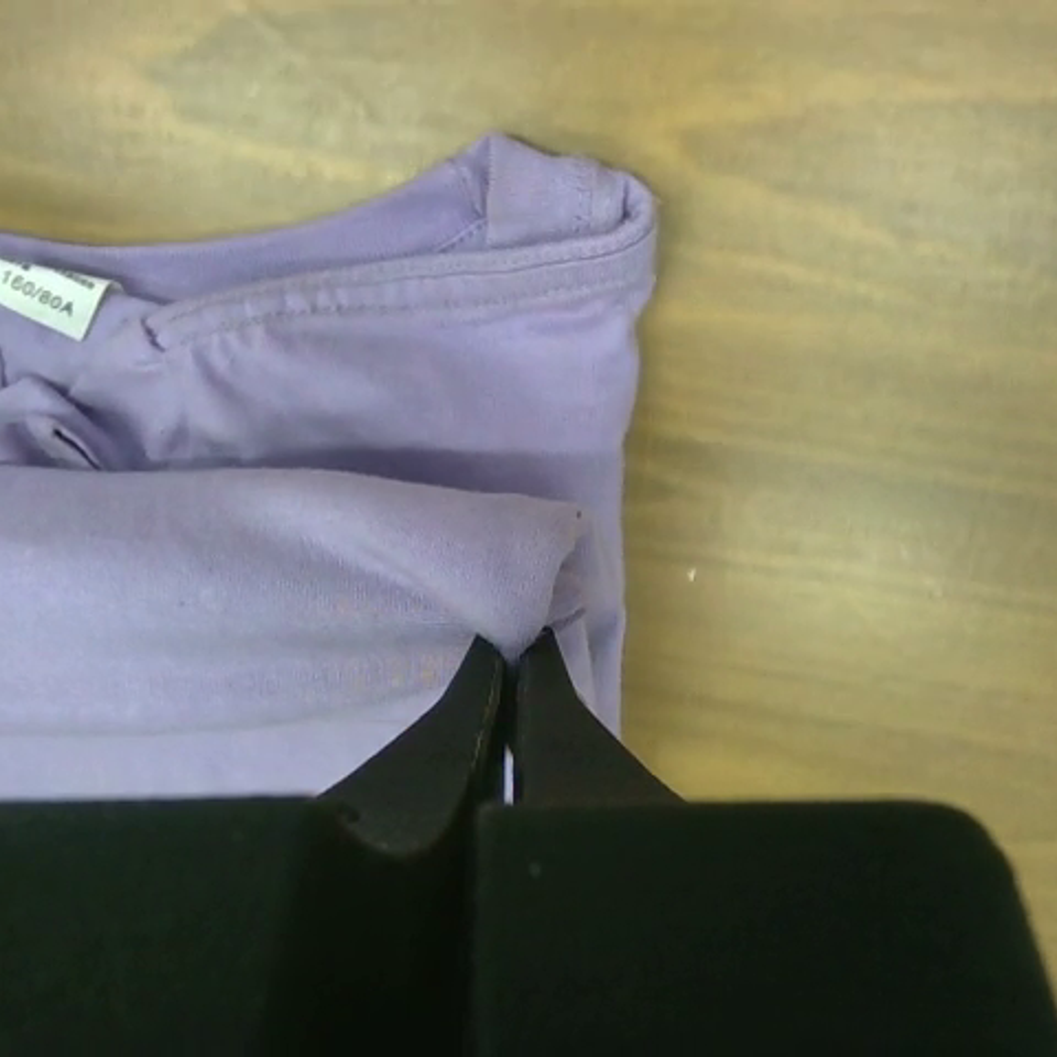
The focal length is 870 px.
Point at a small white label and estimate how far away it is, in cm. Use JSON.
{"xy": [53, 298], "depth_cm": 17.9}
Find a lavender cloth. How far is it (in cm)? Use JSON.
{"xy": [181, 551], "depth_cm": 15.9}
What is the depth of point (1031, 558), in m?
0.20
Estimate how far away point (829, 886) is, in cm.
3.2
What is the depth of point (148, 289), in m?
0.18
